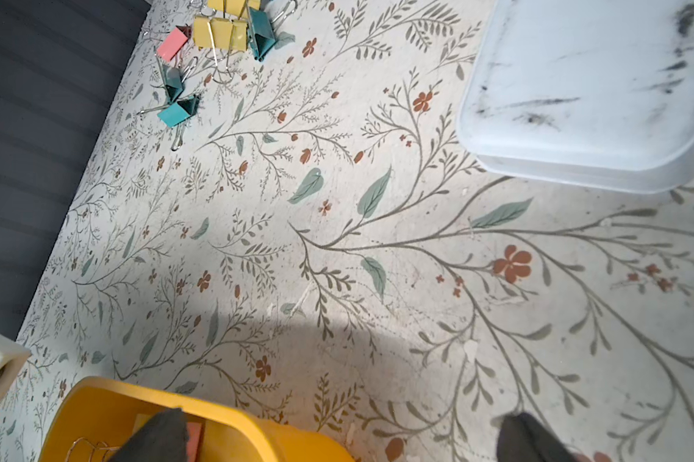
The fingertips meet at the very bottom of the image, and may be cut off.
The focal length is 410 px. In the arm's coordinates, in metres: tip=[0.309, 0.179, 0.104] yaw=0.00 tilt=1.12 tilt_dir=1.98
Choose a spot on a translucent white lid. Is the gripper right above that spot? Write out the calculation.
Translucent white lid: at (614, 6)
Going straight down, the gripper lands at: (501, 439)
Offset right in the image ~ 0.081 m
Offset up in the image ~ 0.133 m
Image right, in the arm's axes = (cos(yaw), sin(yaw)) = (cos(0.00), sin(0.00)) = (1.000, 0.000)
Image up, in the arm's axes = (-sin(yaw), cos(yaw)) = (0.000, 1.000)
Move = offset right * image right + offset up * image up = 0.081 * (1.000, 0.000) + 0.133 * (0.000, 1.000) = (0.081, 0.133) m
Goal = tip + move = (0.309, 0.179) + (0.081, 0.133) = (0.390, 0.312) m
Length of the move = sqrt(0.081**2 + 0.133**2) = 0.156 m
Lined up (within 0.02 m)? 0.156 >= 0.02, so no
